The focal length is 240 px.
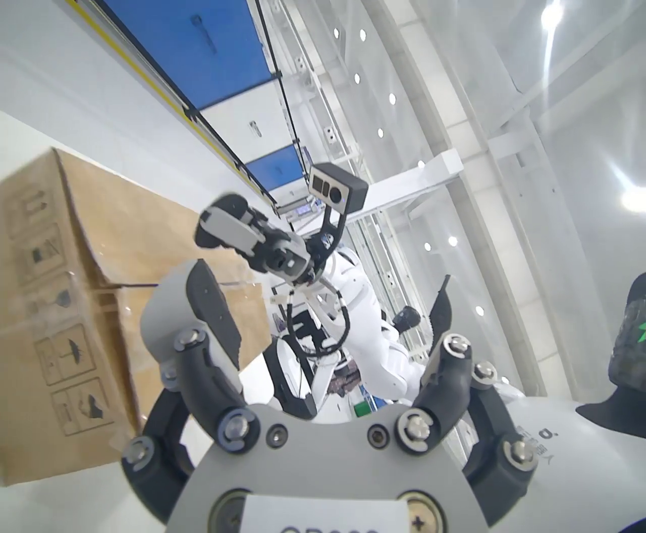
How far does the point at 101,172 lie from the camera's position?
0.199 meters

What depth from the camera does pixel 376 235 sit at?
7.315 metres

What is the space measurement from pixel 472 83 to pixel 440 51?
96.2 cm

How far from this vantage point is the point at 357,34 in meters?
5.434

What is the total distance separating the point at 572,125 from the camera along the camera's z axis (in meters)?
3.294

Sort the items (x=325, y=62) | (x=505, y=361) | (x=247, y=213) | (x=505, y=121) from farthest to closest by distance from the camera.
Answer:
(x=325, y=62), (x=505, y=361), (x=505, y=121), (x=247, y=213)

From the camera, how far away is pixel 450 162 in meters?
4.635

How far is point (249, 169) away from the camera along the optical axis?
3855mm

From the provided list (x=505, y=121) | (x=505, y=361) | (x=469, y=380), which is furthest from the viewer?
(x=505, y=361)

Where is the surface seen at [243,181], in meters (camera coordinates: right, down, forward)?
(-1.370, -1.344, 3.805)

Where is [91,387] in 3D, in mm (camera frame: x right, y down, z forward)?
(-165, 84, 155)

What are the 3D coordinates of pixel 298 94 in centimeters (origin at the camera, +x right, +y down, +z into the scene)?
(-77.9, -426.1, 585.4)

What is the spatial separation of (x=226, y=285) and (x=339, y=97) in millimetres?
7596

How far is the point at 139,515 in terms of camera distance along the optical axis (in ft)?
0.870

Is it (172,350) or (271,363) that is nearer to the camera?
(172,350)

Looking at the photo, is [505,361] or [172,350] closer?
[172,350]

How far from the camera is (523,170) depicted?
427.6 cm

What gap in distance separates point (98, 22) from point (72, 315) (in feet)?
8.036

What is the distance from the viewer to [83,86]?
1.168m

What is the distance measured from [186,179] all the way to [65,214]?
2.294 metres

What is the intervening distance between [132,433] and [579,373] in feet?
23.198

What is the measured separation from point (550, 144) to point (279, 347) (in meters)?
5.140

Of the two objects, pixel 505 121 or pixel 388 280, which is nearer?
pixel 505 121
